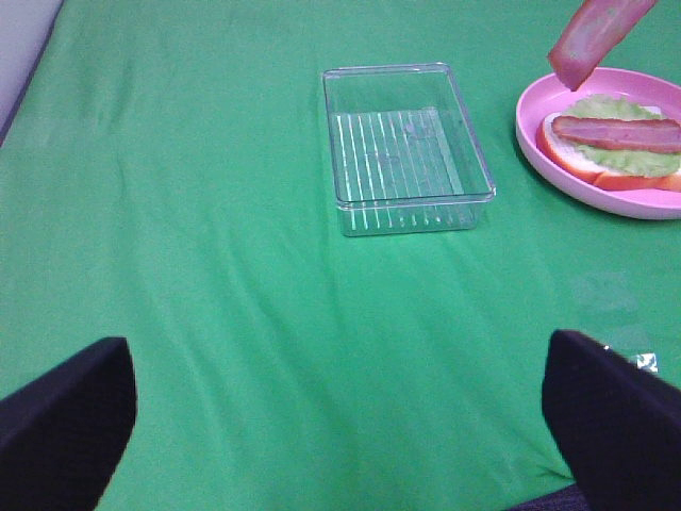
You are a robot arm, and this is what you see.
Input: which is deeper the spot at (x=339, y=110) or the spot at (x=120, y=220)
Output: The spot at (x=339, y=110)
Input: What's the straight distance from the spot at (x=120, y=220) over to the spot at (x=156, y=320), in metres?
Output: Approximately 0.12m
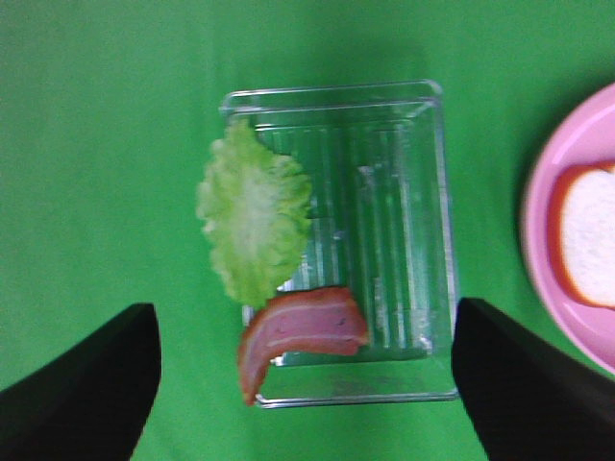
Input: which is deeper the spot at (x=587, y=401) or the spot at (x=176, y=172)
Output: The spot at (x=176, y=172)
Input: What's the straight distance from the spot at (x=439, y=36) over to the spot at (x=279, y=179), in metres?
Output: Approximately 0.15m
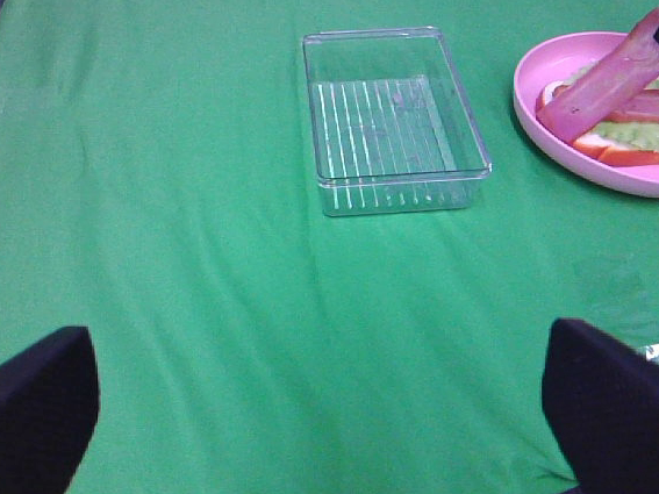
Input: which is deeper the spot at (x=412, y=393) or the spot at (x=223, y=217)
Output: The spot at (x=223, y=217)
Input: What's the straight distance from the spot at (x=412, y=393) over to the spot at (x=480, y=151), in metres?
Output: Approximately 0.19m
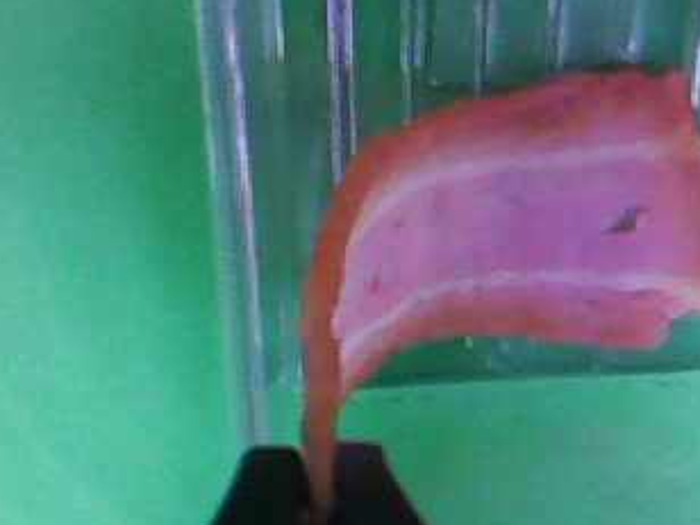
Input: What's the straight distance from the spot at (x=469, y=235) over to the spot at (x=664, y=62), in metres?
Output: Approximately 0.04m
